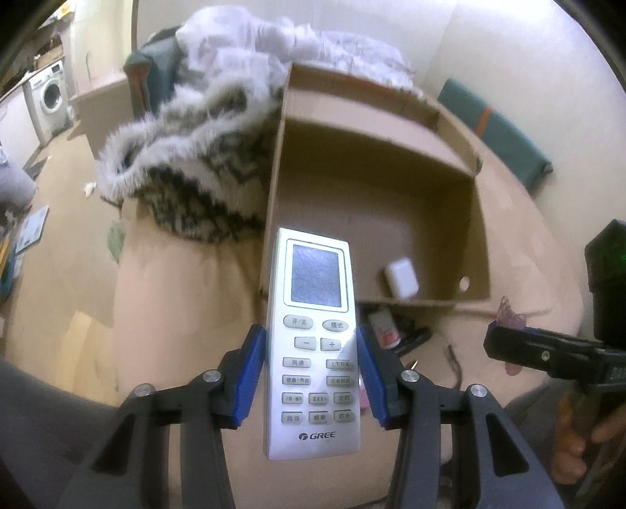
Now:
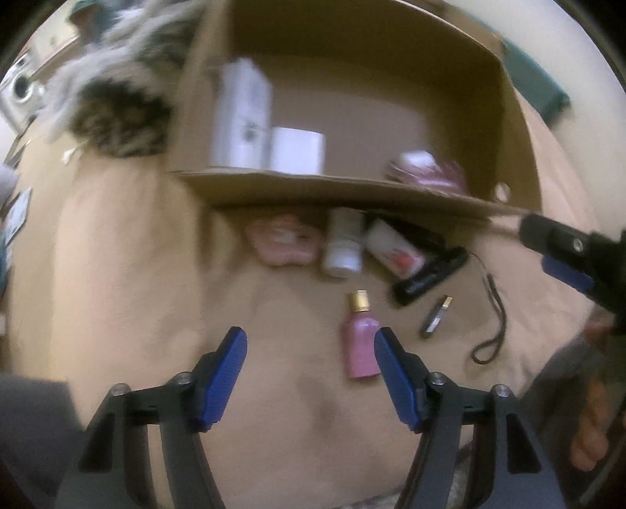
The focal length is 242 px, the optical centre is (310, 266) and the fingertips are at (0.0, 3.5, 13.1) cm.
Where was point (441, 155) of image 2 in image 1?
[419, 257]
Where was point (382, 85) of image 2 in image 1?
[379, 201]
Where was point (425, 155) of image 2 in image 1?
[406, 262]
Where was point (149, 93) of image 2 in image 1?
[214, 197]
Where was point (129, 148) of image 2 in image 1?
[191, 233]
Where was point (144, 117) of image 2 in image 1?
[205, 211]
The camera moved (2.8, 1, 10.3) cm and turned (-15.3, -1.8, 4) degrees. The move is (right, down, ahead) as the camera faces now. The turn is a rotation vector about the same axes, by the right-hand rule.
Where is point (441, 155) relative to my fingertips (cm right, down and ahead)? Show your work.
In image 1: (419, 257)
Lens distortion: too large to triangulate
Estimated depth ≈ 21.8 cm
Right of the camera ≈ 14.5 cm
Down from the camera ≈ -12.3 cm
Offset = (right, down, depth) − fingertips = (14.5, -12.3, 21.8) − (0.0, 3.5, 13.1) = (14.5, -15.8, 8.7) cm
Between the fingers? no
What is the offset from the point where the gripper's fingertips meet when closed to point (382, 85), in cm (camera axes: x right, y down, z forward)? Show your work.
In image 1: (379, 201)
Lens distortion: too large to triangulate
Estimated depth ≈ 20.1 cm
Right of the camera ≈ 7.9 cm
Down from the camera ≈ -19.7 cm
Offset = (right, down, depth) − fingertips = (7.9, -19.7, 20.1) − (0.0, 3.5, 13.1) = (7.9, -23.2, 7.0) cm
Between the fingers? no
